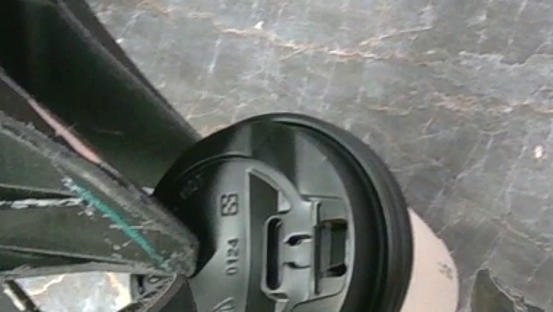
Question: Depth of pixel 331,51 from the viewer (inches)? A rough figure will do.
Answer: 13 in

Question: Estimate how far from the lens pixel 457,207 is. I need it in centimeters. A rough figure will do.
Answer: 27 cm

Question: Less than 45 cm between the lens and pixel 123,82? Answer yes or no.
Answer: Yes

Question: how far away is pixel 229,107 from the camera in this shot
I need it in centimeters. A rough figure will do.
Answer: 35 cm

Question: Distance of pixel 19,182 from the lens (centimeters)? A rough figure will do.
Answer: 17 cm

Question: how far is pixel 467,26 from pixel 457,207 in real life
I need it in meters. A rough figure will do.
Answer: 0.09 m

